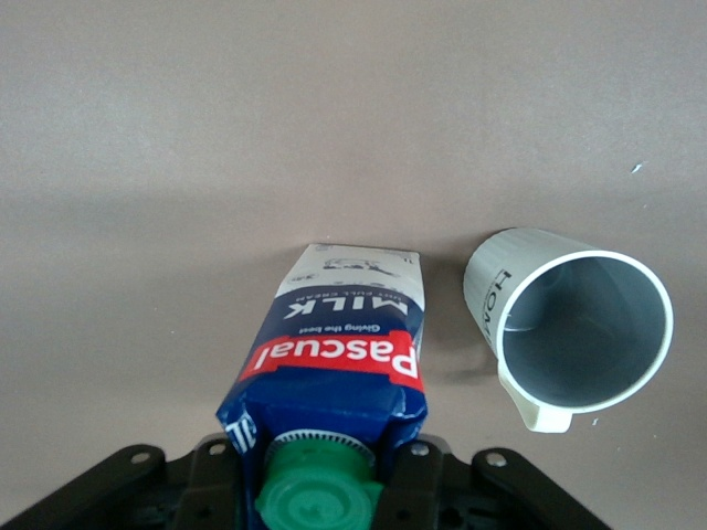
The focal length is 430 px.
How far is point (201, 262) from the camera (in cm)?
29.9
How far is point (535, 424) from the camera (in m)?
0.226
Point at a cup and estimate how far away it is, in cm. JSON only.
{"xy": [572, 315], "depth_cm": 27.2}
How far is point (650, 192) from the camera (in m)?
0.274
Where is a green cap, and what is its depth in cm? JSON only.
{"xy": [320, 486], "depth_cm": 10.7}
